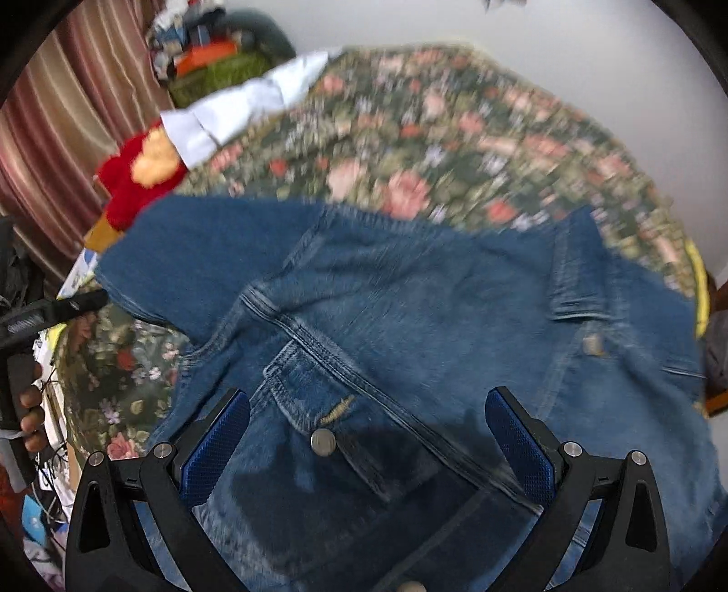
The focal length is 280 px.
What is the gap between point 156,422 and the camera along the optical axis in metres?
0.191

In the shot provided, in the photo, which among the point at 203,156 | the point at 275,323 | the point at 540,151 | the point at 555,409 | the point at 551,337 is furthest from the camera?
the point at 203,156

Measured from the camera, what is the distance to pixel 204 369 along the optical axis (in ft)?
0.638

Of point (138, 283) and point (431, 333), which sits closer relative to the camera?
point (431, 333)

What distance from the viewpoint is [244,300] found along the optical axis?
203 mm

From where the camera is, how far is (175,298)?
206 mm

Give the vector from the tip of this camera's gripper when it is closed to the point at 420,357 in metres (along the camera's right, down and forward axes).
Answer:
(0.033, -0.005, 0.043)

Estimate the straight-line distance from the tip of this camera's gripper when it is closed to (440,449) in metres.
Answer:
0.058

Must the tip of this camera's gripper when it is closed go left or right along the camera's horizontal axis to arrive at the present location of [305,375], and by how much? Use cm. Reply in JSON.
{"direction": "left", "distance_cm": 4.2}

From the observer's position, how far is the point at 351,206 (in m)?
0.256

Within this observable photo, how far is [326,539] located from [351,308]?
0.155 metres

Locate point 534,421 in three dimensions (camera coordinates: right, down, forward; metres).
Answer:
(0.058, 0.040, 0.078)

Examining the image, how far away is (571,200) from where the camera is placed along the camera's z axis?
0.638ft

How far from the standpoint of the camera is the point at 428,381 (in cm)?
16.3

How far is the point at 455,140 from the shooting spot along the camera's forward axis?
0.273m

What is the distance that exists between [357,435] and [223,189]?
305 mm

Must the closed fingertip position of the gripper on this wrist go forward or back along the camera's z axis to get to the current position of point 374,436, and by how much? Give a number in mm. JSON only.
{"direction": "forward", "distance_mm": 22}

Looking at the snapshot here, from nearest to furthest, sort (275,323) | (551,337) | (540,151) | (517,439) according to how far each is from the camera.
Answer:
(517,439) < (551,337) < (275,323) < (540,151)

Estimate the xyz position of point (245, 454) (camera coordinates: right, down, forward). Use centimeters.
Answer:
(-8.2, 10.0, 15.8)

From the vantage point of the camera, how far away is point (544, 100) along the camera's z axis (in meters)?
0.348

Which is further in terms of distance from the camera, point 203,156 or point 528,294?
point 203,156

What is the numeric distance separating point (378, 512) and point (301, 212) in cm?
24.7

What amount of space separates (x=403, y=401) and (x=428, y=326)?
0.171ft

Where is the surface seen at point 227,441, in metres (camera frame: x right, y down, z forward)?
(-0.051, 0.049, 0.085)

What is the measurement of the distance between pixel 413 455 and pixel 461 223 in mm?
182

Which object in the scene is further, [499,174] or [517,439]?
[499,174]

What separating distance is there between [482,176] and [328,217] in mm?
148
